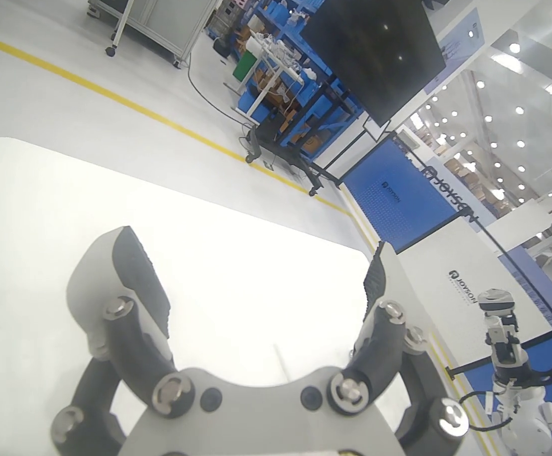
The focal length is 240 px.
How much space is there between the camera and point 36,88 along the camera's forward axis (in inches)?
44.43

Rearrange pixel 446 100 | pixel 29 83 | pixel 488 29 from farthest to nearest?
pixel 446 100
pixel 488 29
pixel 29 83

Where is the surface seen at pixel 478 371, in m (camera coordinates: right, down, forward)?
(2.155, 1.518, 2.394)

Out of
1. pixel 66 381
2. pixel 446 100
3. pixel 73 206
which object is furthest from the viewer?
pixel 446 100

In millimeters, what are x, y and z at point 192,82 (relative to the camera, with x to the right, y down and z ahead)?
(-885, -1548, 2523)

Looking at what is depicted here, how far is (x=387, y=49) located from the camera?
74.64 inches

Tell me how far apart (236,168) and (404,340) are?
6.945ft

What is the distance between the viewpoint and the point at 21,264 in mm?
214

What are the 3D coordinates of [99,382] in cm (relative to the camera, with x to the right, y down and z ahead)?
(-5.9, 5.1, 7.3)

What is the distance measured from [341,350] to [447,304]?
2943 millimetres

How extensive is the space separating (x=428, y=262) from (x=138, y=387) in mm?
3449

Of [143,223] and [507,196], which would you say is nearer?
[143,223]

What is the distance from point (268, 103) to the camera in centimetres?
291.0

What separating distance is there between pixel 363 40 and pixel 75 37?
6.958ft

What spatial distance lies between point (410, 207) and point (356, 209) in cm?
74.2

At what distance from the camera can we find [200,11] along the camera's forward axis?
7.049 ft

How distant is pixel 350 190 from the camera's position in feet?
12.272

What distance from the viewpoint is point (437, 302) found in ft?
9.136

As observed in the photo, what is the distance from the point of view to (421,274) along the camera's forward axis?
2.957 meters

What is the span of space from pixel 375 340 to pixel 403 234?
3474 mm

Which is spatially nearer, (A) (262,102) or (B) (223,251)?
(B) (223,251)

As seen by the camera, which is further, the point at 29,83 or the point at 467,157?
the point at 467,157

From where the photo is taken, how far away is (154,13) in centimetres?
204.6
